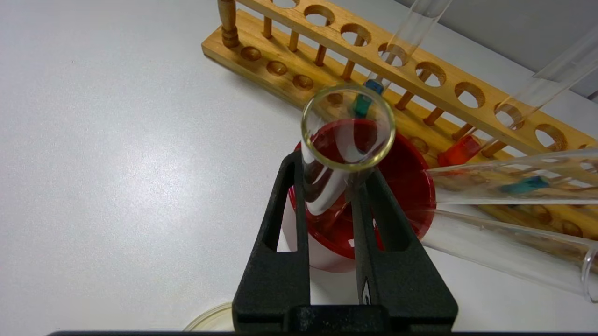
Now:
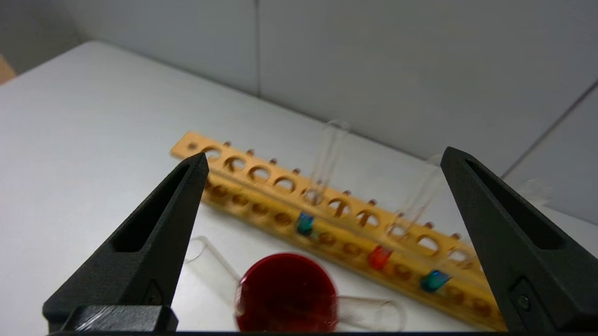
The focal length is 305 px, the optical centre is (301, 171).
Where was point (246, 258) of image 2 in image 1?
[282, 140]
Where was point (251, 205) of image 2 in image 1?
[291, 75]
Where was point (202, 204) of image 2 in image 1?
[227, 70]
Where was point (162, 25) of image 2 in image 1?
out of view
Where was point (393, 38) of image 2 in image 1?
out of view
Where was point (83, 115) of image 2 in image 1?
out of view
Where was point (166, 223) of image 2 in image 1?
on the gripper
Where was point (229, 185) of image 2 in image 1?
[263, 48]
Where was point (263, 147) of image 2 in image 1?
hidden
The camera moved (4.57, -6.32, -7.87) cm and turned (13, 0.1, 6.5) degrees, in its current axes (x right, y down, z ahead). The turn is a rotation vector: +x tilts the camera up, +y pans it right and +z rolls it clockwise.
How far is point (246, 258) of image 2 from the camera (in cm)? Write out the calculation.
Same point in image 1: (282, 140)
Lens distortion: small
Corrected for the turn = (282, 140) rotated by (-13, -0.1, -6.5) degrees = (282, 212)
Disparity in y = 212 - 258 = -46 px
Pixels from centre = 212 - 171 = 41 px
Depth = (focal length * move down - pixels from centre * move ahead) / disparity = (305 * (-6.32) - 41 * (-7.87)) / (-46) = (-1927.6 - (-322.67)) / (-46) = -1604.93 / (-46) = 34.9 cm
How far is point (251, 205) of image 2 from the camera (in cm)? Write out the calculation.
Same point in image 1: (291, 75)
Lens distortion: small
Corrected for the turn = (291, 75) rotated by (-13, -0.1, -6.5) degrees = (284, 149)
Disparity in y = 149 - 205 = -56 px
Pixels from centre = 149 - 171 = -22 px
Depth = (focal length * move down - pixels from centre * move ahead) / disparity = (305 * (-6.32) - (-22) * (-7.87)) / (-56) = (-1927.6 - 173.14) / (-56) = -2100.74 / (-56) = 37.5 cm
